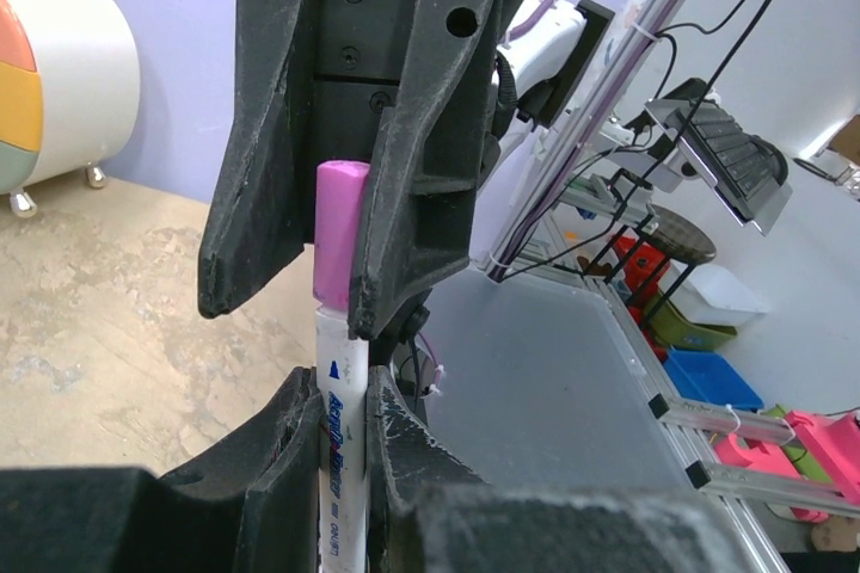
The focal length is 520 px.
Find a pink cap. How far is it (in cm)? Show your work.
Position in the image: (342, 176)
Edge pixels: (322, 303), (344, 161)
Size in the image = sqrt((344 - 322)**2 + (303 - 161)**2) = 144 px
Real size ~ 2.9 cm
Distance from the camera = focal length * real size / size in the image = 520 * 2.9 / 144 = 10.5 cm
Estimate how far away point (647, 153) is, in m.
0.759
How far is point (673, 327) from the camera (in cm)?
243.4
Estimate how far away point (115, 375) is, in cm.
49.9
